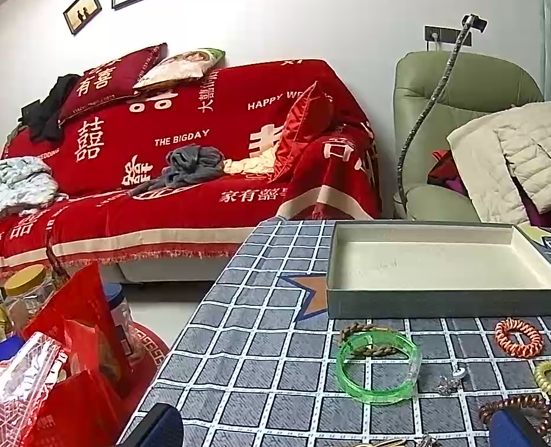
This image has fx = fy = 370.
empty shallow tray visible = Yes.
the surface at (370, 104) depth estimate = 1.8 m.
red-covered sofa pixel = (182, 163)
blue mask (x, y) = Not in the image.
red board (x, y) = Not in frame.
